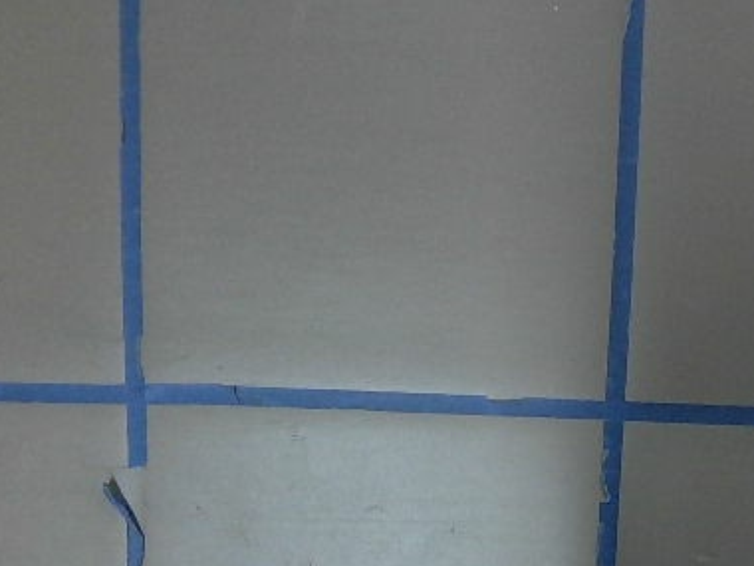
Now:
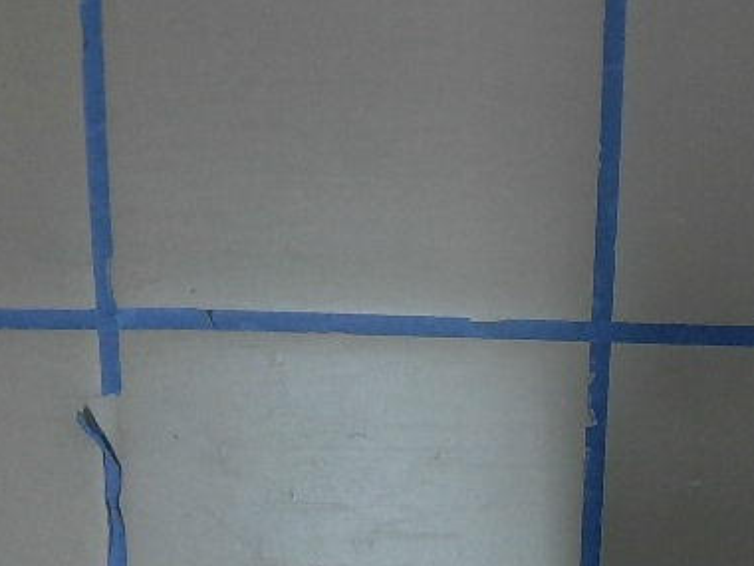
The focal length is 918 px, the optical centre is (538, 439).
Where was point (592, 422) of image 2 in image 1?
[605, 498]
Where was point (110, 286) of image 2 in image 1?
[139, 363]
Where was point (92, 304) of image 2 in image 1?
[121, 380]
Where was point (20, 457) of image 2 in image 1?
[47, 526]
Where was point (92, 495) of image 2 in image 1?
[115, 564]
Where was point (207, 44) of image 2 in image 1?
[239, 134]
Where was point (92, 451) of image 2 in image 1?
[116, 522]
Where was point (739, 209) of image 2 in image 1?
[749, 294]
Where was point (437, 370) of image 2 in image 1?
[455, 446]
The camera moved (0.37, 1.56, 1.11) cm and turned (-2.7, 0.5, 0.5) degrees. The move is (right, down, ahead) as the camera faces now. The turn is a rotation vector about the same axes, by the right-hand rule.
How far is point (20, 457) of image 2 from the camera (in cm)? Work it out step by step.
Same point in image 1: (47, 526)
Lens distortion: small
Without the rotation = (47, 526) rotated by (2.7, -0.5, -0.5) degrees = (39, 487)
Disparity in y = 487 - 457 = 30 px
Pixels from centre = 487 - 439 = 48 px
Depth = (focal length * move down - pixels from centre * move ahead) / disparity = (918 * 1.56 - 48 * 1.11) / 30 = (1432.08 - 53.28) / 30 = 1378.8 / 30 = 46.0 cm
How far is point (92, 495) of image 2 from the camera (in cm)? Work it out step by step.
Same point in image 1: (115, 564)
Lens distortion: small
Without the rotation = (115, 564) rotated by (2.7, -0.5, -0.5) degrees = (108, 524)
Disparity in y = 524 - 495 = 29 px
Pixels from centre = 524 - 439 = 85 px
Depth = (focal length * move down - pixels from centre * move ahead) / disparity = (918 * 1.56 - 85 * 1.11) / 29 = (1432.08 - 94.35) / 29 = 1337.73 / 29 = 46.1 cm
